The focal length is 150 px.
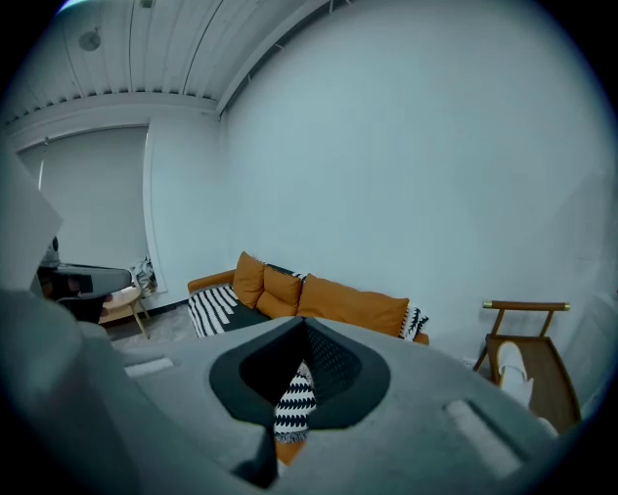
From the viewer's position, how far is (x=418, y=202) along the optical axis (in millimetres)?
479

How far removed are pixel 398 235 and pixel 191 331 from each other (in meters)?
1.904

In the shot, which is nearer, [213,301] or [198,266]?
[213,301]

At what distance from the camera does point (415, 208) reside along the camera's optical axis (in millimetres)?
492

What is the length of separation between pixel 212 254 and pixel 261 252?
975mm

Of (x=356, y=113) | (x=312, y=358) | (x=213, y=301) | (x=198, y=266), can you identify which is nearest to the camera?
(x=312, y=358)

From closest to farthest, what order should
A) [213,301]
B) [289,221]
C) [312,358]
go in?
[312,358]
[289,221]
[213,301]

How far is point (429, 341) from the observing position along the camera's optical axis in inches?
19.50

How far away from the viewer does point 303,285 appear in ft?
2.728

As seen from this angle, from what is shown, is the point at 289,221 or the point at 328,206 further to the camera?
the point at 289,221

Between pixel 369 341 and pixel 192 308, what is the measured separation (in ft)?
4.848

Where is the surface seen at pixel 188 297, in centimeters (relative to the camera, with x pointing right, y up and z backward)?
(-156.1, -66.0, -153.8)

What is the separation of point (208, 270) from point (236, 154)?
4.839ft

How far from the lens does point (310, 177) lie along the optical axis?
0.794m

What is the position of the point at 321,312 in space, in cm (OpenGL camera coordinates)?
(5.7, -30.3, -65.5)

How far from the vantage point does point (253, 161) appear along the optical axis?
114.5 cm

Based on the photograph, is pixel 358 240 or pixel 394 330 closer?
pixel 394 330

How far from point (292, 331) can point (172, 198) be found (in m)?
2.128

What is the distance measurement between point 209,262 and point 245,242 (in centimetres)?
75.6

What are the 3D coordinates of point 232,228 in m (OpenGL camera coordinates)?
(-0.912, 0.226, -1.627)

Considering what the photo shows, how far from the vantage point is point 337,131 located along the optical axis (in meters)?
0.628

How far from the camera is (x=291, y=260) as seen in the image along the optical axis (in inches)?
40.01

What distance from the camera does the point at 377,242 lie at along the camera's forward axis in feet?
2.027
